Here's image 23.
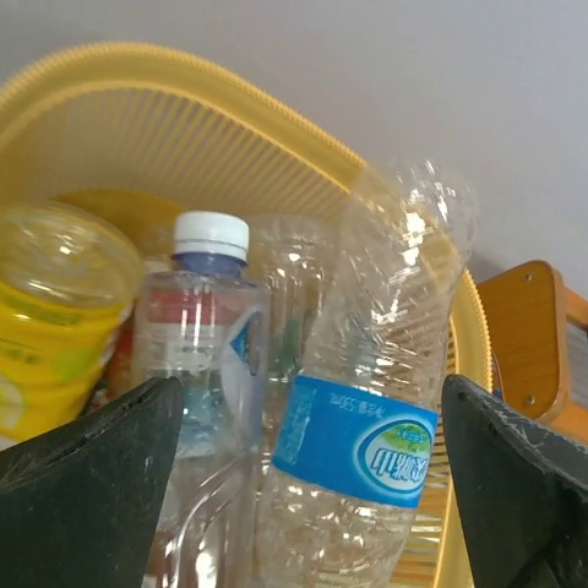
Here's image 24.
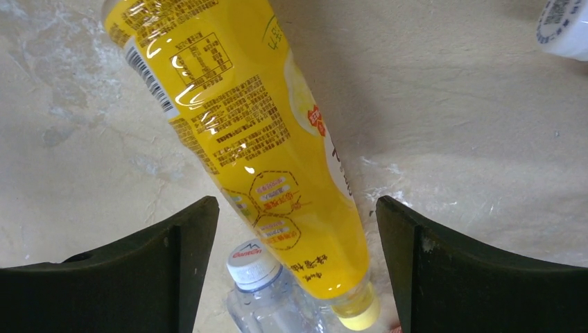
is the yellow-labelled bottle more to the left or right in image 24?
Left
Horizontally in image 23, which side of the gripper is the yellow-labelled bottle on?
Left
